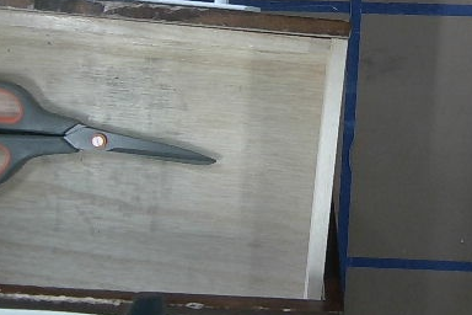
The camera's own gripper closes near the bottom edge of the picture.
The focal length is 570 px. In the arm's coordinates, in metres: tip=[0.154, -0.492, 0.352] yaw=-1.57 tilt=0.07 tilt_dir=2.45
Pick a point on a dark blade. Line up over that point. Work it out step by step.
Dark blade: at (86, 138)
Going straight down, the gripper lands at: (327, 138)
Error right in the picture ~ -0.162 m
Error up in the picture ~ -0.002 m
Picture right, in the arm's axes = (cos(yaw), sin(yaw)) = (cos(-1.57), sin(-1.57)) = (0.001, -1.000)
Picture up, in the arm's axes = (-sin(yaw), cos(yaw)) = (1.000, 0.001)
Move = error right * picture right + error up * picture up = -0.162 * (0.001, -1.000) + (-0.002) * (1.000, 0.001) = (-0.002, 0.162) m
Goal = tip + move = (0.154, -0.492) + (-0.002, 0.162) = (0.152, -0.330) m
Distance to move = sqrt((-0.002)**2 + 0.162**2) = 0.162 m
Lined up to begin with (within 0.02 m)? 0.162 >= 0.02, so no
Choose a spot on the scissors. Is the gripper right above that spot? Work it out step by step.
Scissors: at (15, 132)
Going straight down, the gripper lands at: (327, 138)
Error right in the picture ~ -0.209 m
Error up in the picture ~ 0.003 m
Picture right, in the arm's axes = (cos(yaw), sin(yaw)) = (cos(-1.57), sin(-1.57)) = (0.001, -1.000)
Picture up, in the arm's axes = (-sin(yaw), cos(yaw)) = (1.000, 0.001)
Move = error right * picture right + error up * picture up = -0.209 * (0.001, -1.000) + 0.003 * (1.000, 0.001) = (0.003, 0.209) m
Goal = tip + move = (0.154, -0.492) + (0.003, 0.209) = (0.157, -0.283) m
Distance to move = sqrt(0.003**2 + 0.209**2) = 0.209 m
Lined up (within 0.02 m)? 0.209 >= 0.02, so no
